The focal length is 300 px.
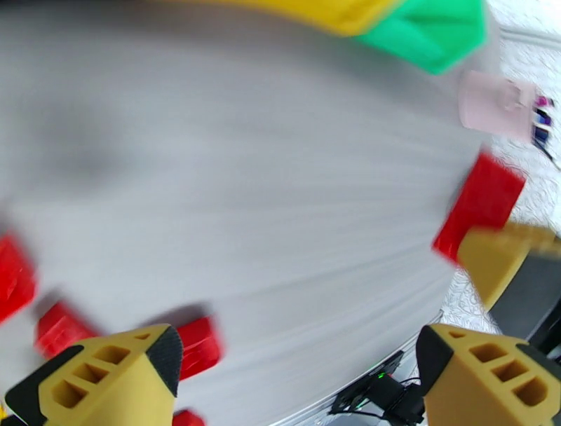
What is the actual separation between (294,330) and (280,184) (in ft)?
0.481

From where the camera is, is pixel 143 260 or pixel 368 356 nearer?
pixel 143 260

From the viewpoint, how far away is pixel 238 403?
249 mm

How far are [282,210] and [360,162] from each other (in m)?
0.084

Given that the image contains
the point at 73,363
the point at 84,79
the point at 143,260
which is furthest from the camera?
the point at 143,260

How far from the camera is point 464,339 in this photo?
7.1cm

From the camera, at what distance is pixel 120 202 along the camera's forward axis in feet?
0.436

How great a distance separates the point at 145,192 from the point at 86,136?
45 mm

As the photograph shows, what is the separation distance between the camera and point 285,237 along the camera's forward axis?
214 mm

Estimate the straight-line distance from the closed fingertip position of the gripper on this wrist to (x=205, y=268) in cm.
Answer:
10.5

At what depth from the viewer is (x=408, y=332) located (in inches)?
20.10

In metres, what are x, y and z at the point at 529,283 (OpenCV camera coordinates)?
(0.106, 0.034, 0.092)

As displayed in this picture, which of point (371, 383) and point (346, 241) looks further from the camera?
point (371, 383)

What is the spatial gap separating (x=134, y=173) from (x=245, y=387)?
22.8cm

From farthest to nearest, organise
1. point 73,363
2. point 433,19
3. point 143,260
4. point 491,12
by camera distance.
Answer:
1. point 491,12
2. point 433,19
3. point 143,260
4. point 73,363

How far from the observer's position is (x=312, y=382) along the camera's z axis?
0.327 metres

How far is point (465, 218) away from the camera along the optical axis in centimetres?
13.0

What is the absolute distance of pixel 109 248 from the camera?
0.135 m

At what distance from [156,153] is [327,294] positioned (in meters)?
0.205

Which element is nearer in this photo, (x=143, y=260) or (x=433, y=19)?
(x=143, y=260)

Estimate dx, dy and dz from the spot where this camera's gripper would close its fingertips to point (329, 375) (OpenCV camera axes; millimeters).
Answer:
(52, 184, 262)

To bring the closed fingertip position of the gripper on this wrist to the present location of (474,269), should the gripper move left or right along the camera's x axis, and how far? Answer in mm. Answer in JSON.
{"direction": "right", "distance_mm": 87}

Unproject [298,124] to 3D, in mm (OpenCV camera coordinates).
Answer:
(5, -54, 188)

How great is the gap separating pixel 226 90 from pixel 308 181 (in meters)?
0.090

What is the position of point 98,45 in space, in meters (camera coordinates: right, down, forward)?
(-0.090, -0.076, 0.098)

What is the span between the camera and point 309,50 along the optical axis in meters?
0.173

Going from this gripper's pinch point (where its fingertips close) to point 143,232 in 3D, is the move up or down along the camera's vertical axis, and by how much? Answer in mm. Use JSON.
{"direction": "up", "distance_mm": 34}
